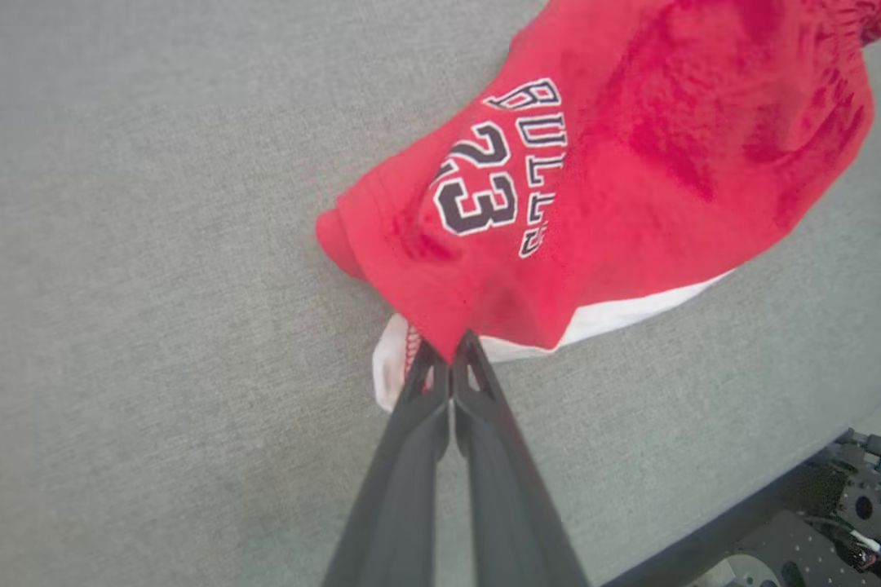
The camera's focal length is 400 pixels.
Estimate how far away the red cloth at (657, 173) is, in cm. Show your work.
Physical size ≈ 14.5 cm
Edges: (523, 29), (742, 263)
Size in pixels = √((742 - 523)² + (263 - 29)²) = 320 px
Distance from the camera = focal length · physical size / size in pixels = 400 · 14.5 / 320 = 18.1 cm
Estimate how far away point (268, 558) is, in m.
0.153
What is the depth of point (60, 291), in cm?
15.5
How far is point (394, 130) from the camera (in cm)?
18.7
